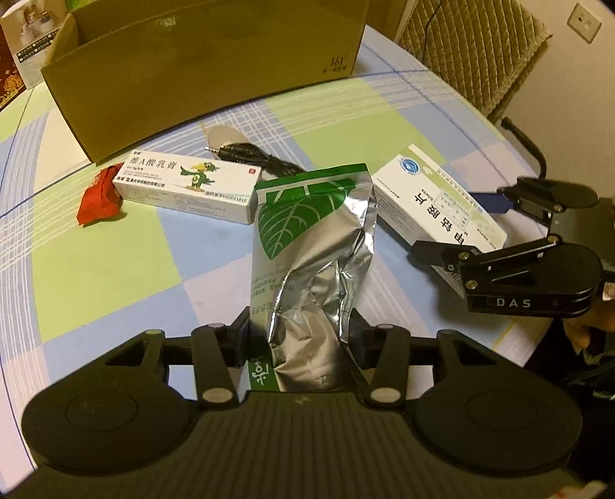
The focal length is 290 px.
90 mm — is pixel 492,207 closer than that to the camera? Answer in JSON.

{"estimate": false}

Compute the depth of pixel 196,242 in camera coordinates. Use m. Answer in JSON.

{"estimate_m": 0.217}

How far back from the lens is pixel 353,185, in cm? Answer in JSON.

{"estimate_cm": 13.4}

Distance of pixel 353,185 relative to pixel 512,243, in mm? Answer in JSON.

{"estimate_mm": 240}

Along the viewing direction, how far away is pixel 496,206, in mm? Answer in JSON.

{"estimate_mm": 208}

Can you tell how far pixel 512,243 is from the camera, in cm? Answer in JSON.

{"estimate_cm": 25.3}

